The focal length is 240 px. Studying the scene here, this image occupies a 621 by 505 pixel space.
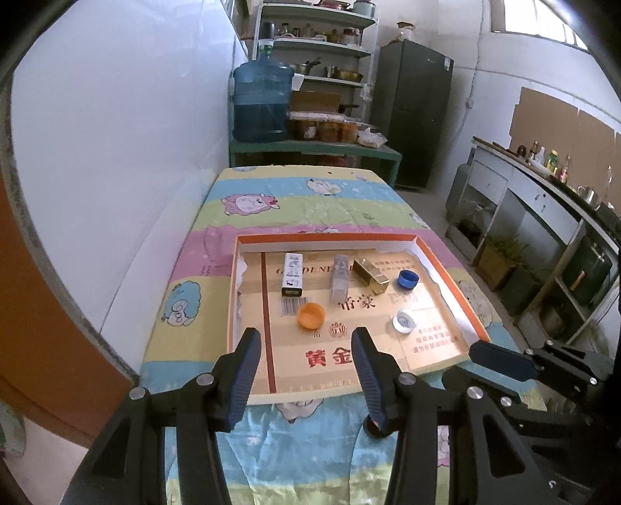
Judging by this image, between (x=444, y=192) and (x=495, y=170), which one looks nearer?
(x=495, y=170)

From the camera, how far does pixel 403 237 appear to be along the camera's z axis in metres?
0.380

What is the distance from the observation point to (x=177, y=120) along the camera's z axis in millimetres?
296

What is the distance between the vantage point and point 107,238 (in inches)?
6.26

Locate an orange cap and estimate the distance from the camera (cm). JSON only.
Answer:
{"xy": [311, 316], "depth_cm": 26.5}

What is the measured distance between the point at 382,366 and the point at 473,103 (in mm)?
2512

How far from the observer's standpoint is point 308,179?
617 mm

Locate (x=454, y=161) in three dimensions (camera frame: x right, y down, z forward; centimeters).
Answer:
(143.8, -108.1, 182.7)

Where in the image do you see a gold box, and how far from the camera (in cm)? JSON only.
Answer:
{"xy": [371, 271], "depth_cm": 31.3}

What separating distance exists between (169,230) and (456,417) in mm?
382

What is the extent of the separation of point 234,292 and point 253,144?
86.6cm

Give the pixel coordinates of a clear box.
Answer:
[340, 278]

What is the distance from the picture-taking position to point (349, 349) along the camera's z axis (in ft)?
0.809

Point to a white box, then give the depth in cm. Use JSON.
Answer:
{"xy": [293, 269], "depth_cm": 31.3}

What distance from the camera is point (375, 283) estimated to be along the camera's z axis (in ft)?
0.987

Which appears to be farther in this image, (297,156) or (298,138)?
(297,156)

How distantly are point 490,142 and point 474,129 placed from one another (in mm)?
233

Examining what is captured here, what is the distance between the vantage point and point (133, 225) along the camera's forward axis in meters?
0.207

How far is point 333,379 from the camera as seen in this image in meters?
0.220

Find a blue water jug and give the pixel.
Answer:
[262, 103]

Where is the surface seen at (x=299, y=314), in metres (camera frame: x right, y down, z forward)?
(-0.009, 0.047, 0.262)

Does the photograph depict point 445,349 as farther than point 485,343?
Yes

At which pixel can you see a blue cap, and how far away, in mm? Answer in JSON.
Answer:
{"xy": [408, 279], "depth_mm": 331}
